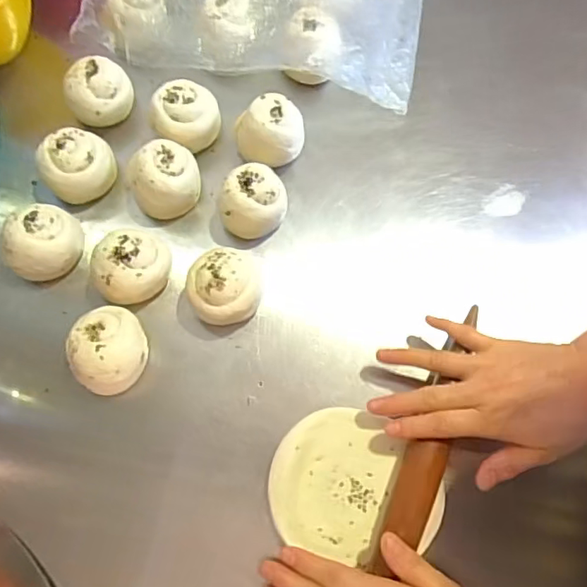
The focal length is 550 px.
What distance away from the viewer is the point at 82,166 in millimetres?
490

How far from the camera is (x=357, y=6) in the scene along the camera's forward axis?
0.55m

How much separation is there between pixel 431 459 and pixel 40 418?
0.45 m

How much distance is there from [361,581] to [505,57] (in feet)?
1.71

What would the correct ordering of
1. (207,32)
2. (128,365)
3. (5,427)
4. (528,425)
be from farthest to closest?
(5,427), (207,32), (128,365), (528,425)

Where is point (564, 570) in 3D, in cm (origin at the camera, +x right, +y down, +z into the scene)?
(23.5, 24.0, 47.3)

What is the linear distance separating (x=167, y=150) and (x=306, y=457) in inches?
11.37

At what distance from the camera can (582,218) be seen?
0.54 meters

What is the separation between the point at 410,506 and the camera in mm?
415

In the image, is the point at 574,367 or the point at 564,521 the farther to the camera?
the point at 564,521

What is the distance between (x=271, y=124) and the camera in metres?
0.49

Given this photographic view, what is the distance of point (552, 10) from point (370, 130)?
256 millimetres

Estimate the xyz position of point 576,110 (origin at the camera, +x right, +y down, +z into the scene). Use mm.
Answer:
(287, -186, 553)

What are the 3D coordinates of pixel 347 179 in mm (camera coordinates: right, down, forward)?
(53, -111, 533)

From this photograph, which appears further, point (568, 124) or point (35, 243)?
point (568, 124)

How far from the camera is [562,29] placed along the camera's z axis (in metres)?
0.59

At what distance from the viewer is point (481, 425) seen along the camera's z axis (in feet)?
1.30

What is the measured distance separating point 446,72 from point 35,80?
1.463ft

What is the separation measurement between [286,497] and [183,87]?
0.37 meters

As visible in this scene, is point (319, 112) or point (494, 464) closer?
point (494, 464)

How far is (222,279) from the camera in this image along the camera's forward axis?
0.44 m

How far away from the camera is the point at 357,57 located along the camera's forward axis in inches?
20.74

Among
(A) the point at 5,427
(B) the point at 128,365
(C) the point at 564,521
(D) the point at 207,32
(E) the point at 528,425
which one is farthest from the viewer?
(A) the point at 5,427
